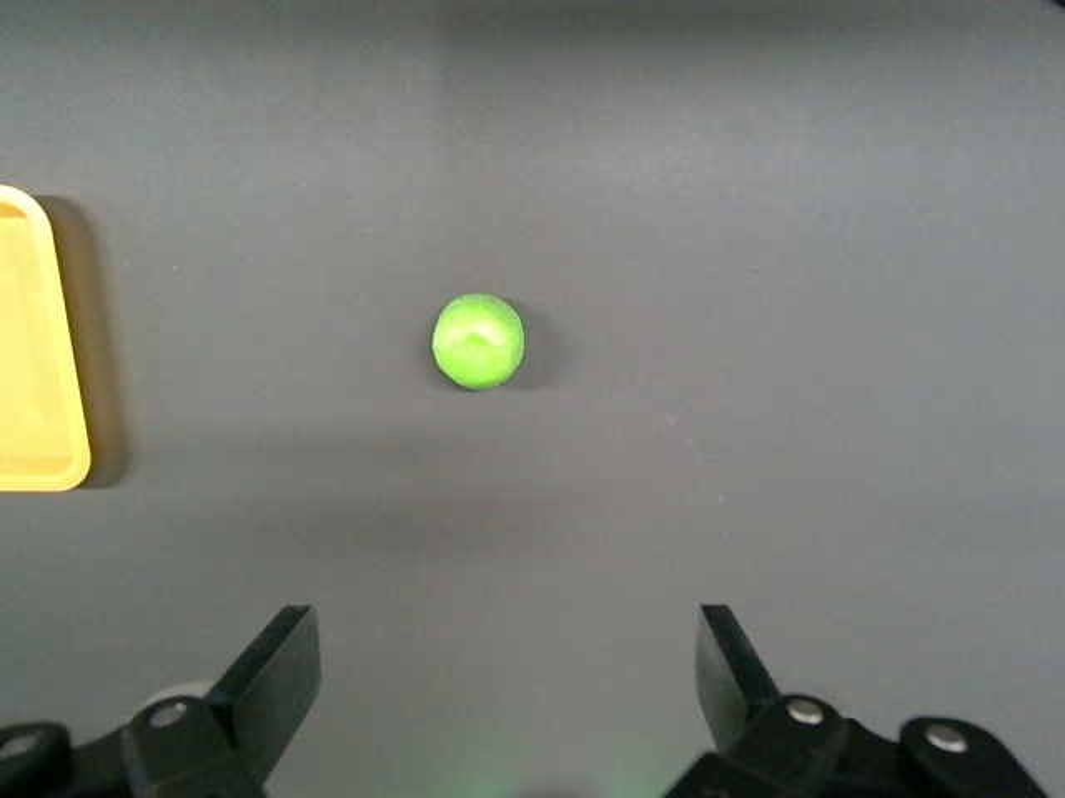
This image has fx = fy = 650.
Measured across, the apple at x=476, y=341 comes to 2.9 inches.
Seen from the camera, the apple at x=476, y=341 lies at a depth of 19.3 inches.
